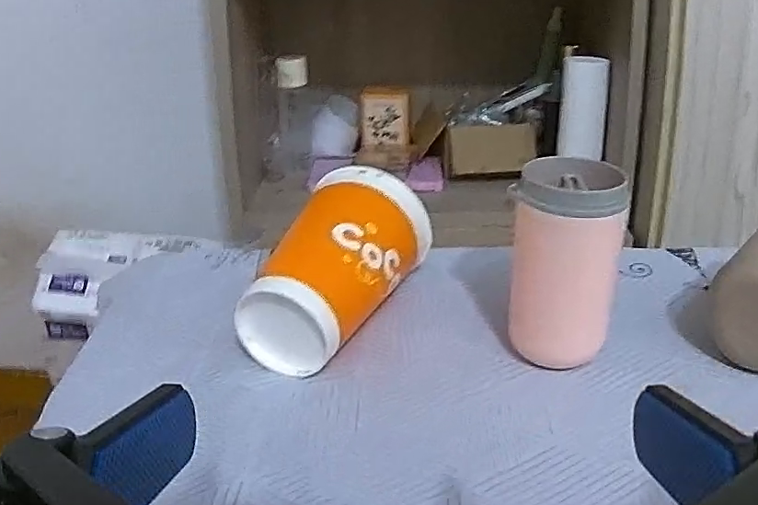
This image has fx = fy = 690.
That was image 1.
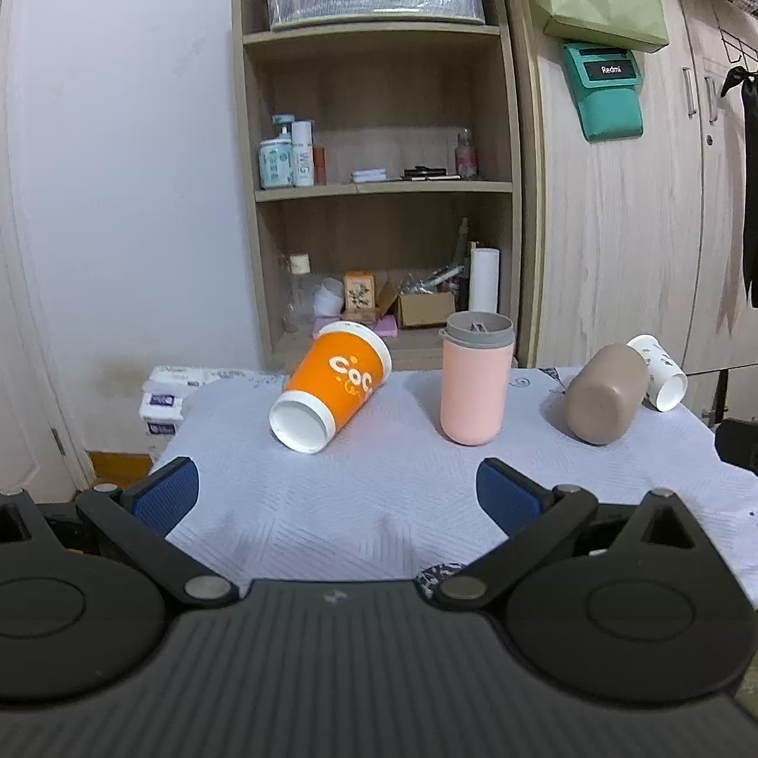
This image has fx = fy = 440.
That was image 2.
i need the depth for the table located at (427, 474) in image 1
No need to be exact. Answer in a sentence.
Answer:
I'd estimate 32 centimetres.
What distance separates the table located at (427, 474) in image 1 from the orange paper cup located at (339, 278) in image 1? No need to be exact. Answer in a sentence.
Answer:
My estimate is 12 centimetres.
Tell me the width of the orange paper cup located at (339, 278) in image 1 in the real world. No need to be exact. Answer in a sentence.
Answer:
I'd estimate 7 centimetres.
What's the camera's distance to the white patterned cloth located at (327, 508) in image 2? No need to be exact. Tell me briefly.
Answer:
33 centimetres.
